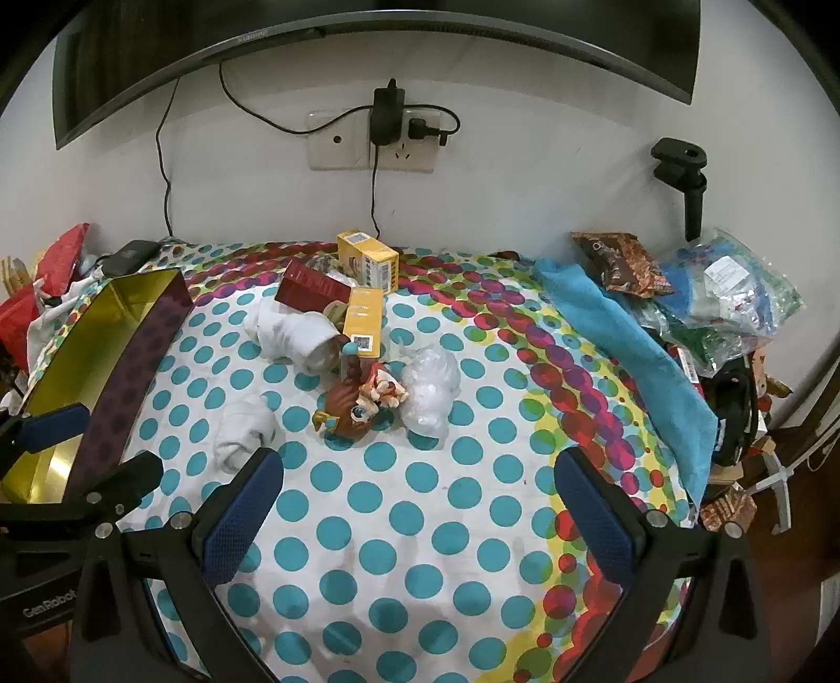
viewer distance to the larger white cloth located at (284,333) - 22.5 centimetres.
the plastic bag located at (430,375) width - 4.1 centimetres.
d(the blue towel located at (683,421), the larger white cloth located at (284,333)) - 36.8 centimetres.
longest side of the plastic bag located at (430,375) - 7.0 centimetres.
